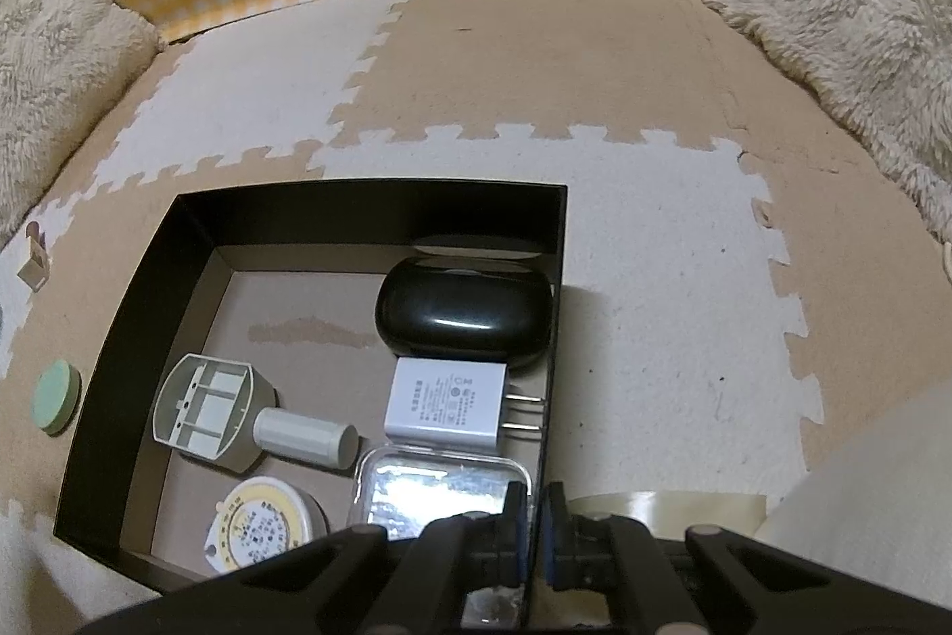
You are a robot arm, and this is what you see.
Work out how long the black oval case at (464, 312) is. (in centimeters) Tell me briefly.

Around 7.9 cm long.

If you stretched a string from the tape roll at (671, 505) straight to the black oval case at (464, 312), how long would it be? (in centimeters) Tell me briefly.

Just about 11.8 cm.

From the white charger plug at (451, 404), how far is the yellow round tin at (262, 532)? (in centimeters) Tell me briefly.

Somewhere around 9.7 cm.

At what distance from the camera does the black oval case at (464, 312) appear? (in centimeters) Answer in a sentence.

It's 20.8 cm away.

